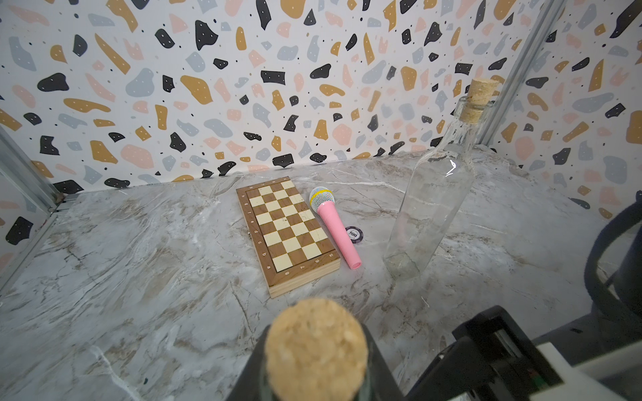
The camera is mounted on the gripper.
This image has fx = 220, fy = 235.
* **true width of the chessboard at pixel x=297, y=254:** 11.9cm
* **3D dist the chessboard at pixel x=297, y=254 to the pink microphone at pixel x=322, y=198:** 12.3cm
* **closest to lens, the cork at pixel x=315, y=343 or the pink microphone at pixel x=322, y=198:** the cork
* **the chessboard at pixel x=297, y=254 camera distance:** 36.5cm
